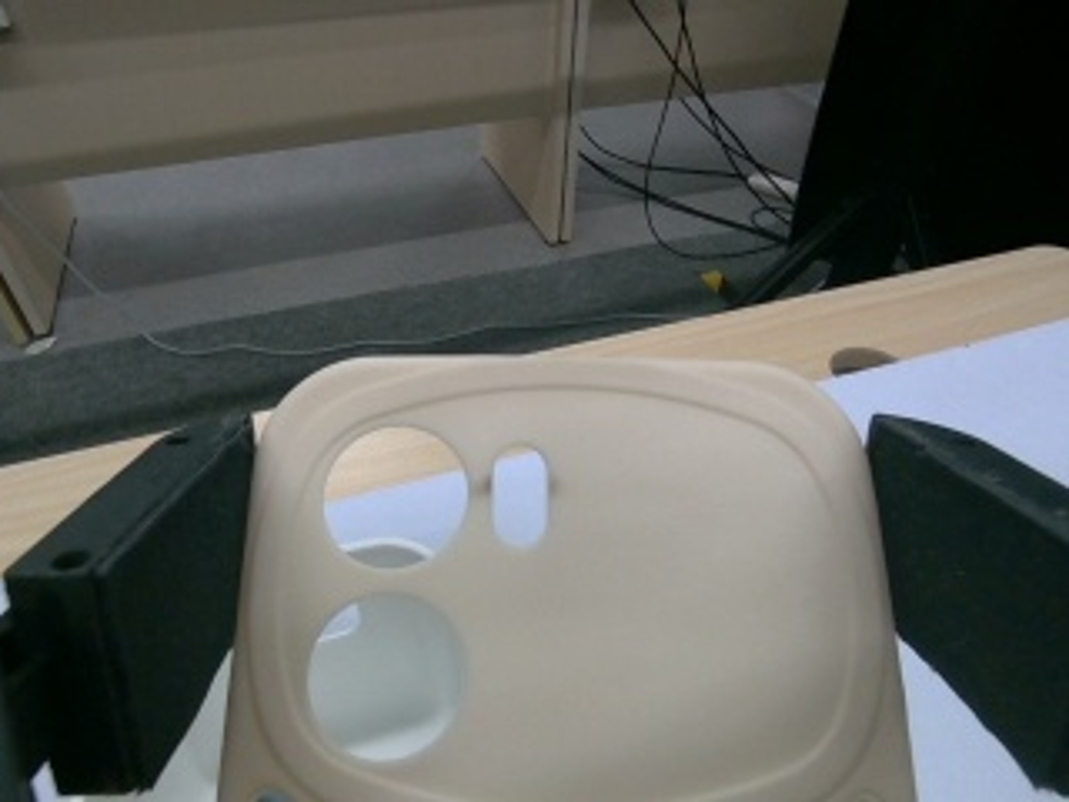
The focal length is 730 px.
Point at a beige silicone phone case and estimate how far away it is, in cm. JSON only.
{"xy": [643, 659], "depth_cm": 8.6}
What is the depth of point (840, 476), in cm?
8.9
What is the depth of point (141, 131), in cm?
142.0
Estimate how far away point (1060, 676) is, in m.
0.07
